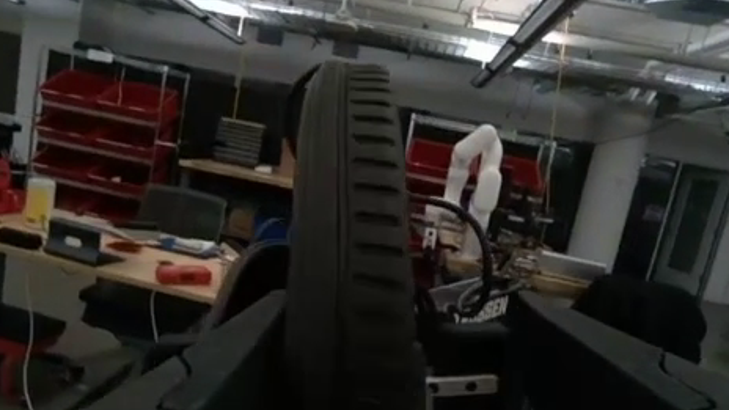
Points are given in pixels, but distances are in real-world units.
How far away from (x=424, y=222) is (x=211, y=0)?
10.847 feet

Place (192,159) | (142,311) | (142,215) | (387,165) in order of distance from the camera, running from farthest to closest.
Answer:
(192,159) → (142,215) → (142,311) → (387,165)

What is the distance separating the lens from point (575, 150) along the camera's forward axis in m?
4.940

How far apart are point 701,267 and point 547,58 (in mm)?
2613

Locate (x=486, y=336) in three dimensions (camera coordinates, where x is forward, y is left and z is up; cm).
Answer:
(27.4, -6.6, -7.2)

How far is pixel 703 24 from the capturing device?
3.757 m

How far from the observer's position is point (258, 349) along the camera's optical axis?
0.078 meters

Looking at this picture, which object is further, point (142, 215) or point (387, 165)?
point (142, 215)

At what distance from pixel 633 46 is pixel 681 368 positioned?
4.623 meters

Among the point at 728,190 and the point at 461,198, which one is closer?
the point at 461,198

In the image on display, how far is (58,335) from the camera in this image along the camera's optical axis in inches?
89.37

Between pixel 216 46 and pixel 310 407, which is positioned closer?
pixel 310 407

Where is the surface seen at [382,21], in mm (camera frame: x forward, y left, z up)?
(4115, -142, 1457)

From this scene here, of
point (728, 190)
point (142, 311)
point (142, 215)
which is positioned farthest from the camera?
point (728, 190)

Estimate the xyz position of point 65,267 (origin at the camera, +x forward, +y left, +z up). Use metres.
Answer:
(1.837, 1.102, -0.231)

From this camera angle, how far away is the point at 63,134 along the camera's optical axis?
13.410 feet

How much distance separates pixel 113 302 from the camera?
223.5 cm

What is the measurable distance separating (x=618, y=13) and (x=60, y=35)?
15.318 feet

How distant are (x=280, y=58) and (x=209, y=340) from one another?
4861 millimetres

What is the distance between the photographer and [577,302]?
2.178 meters

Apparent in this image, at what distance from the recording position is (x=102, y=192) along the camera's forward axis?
406.0cm

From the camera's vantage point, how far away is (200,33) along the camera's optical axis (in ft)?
15.249

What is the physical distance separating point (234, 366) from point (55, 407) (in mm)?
2619
